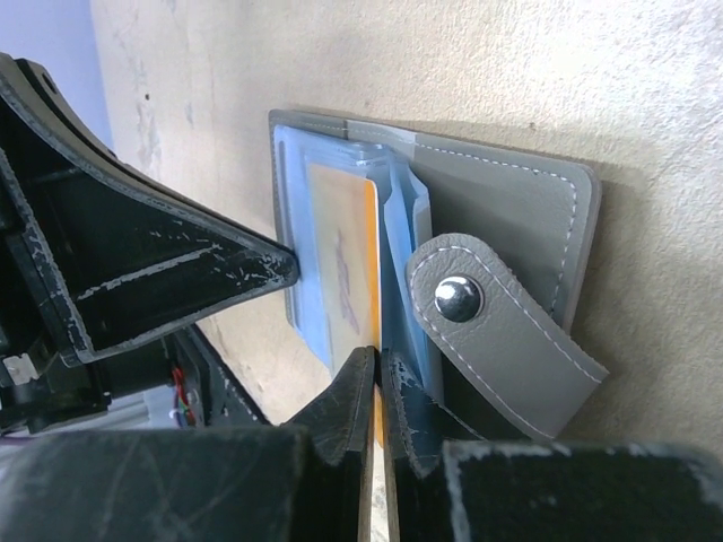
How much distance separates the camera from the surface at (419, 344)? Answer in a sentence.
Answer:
That's 12.7 centimeters.
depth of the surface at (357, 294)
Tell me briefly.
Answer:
15.2 centimeters, roughly.
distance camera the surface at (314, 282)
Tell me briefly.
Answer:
Roughly 18.8 centimeters.
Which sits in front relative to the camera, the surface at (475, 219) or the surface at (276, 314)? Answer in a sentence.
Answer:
The surface at (475, 219) is nearer the lens.
